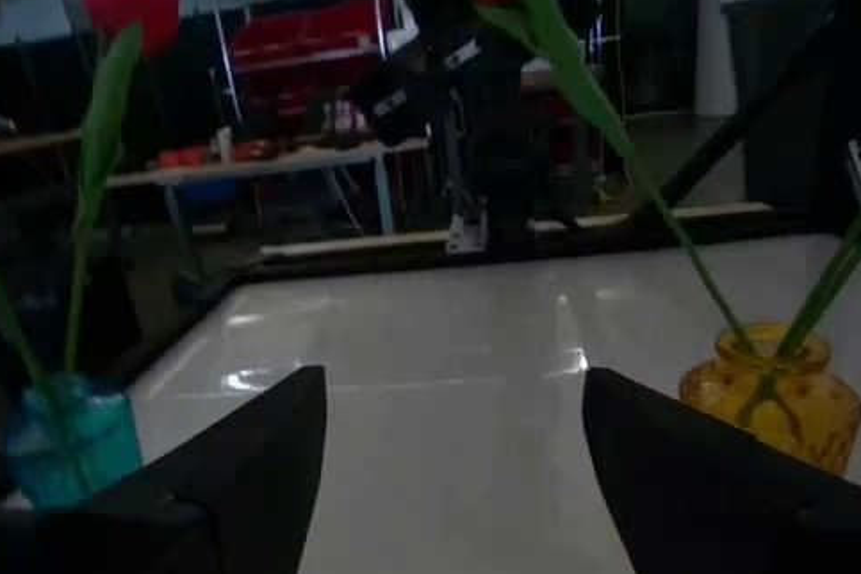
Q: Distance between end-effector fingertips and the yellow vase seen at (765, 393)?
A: 20.1 cm
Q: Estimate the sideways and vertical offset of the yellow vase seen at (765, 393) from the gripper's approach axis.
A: Right 14.3 cm and down 6.8 cm
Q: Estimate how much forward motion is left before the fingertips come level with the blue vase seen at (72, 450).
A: 16.8 cm
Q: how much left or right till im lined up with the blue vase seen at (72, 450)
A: Left 19.5 cm
